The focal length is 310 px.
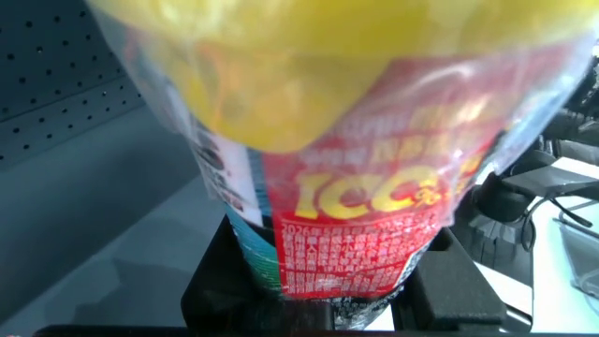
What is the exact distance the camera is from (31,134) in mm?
303

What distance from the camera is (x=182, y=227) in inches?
12.47

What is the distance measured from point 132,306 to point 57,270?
0.07 m

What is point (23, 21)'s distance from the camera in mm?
254

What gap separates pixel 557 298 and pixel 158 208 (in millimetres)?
586

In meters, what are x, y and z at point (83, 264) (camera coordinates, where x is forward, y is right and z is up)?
(0.263, -0.188, -0.080)

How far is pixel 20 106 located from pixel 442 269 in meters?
0.38

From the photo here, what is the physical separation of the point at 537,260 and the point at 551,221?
0.14 m

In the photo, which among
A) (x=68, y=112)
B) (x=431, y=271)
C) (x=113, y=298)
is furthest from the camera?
(x=68, y=112)

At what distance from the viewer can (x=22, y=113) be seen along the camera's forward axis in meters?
0.29

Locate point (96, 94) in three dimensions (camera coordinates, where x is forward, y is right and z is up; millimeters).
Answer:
(344, -231, 90)

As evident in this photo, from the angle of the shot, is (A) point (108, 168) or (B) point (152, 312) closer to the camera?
(B) point (152, 312)

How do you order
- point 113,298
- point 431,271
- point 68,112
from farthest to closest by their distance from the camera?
point 68,112
point 113,298
point 431,271

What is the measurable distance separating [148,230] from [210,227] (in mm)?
60

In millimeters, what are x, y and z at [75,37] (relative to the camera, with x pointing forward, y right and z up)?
(297, -221, 134)

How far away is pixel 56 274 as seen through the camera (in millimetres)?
251

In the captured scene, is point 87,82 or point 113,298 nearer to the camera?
point 113,298

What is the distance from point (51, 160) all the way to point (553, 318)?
2.228 ft

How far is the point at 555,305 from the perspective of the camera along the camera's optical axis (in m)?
0.45

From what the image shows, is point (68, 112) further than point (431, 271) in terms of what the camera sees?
Yes

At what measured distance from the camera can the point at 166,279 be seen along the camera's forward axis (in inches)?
10.84

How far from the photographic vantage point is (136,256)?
0.924 ft

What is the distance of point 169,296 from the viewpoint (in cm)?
26.6
